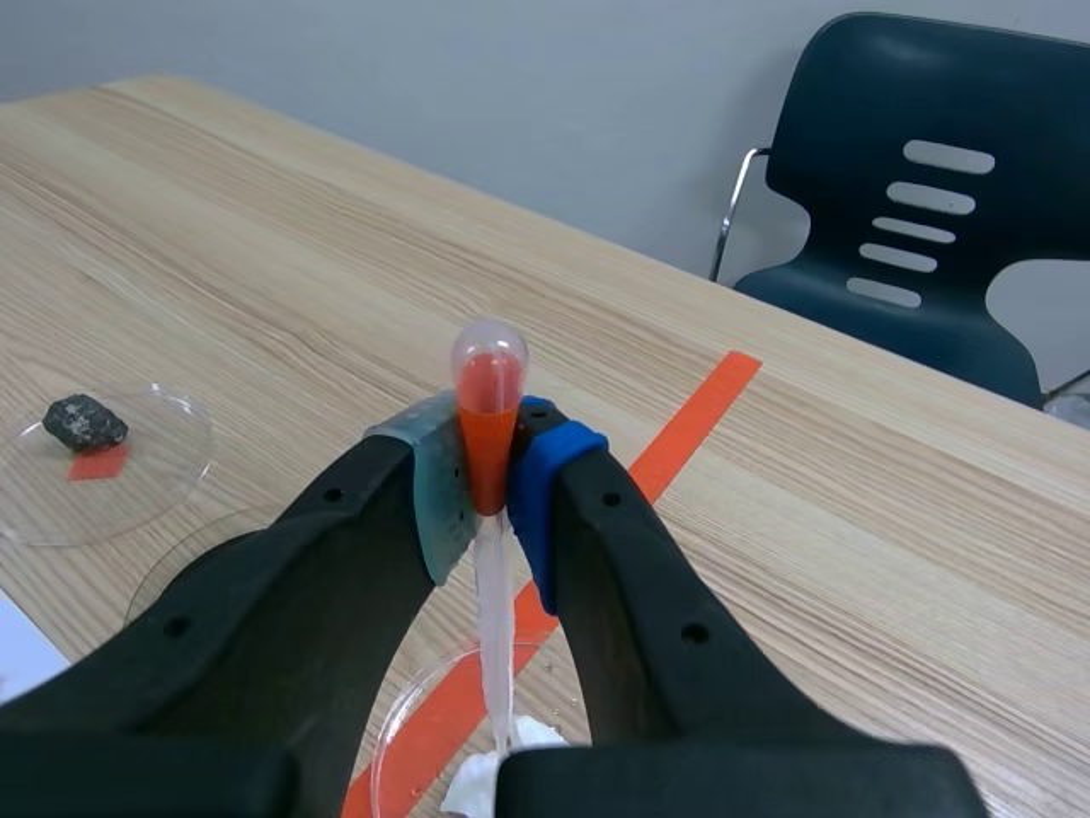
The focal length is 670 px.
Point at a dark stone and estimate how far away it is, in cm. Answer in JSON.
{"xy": [77, 418], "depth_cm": 28.9}
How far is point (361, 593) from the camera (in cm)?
8.6
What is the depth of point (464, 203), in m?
0.513
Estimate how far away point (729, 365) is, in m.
0.389
